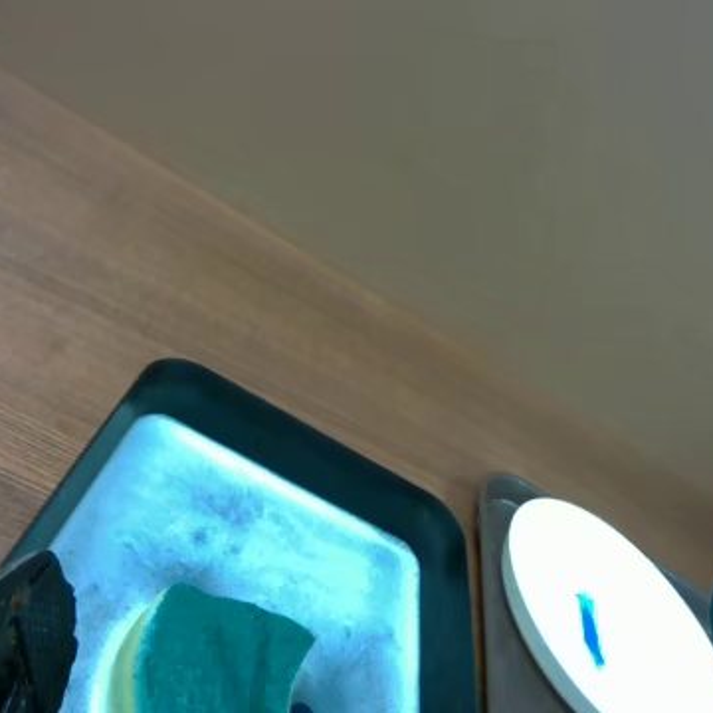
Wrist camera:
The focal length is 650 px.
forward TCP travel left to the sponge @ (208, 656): 8.2 centimetres
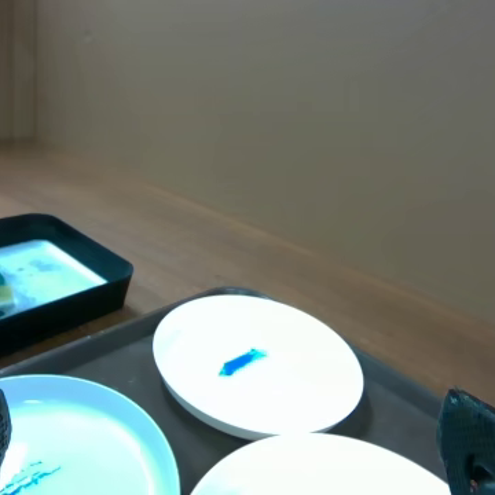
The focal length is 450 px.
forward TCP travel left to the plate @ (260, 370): 24.5 centimetres
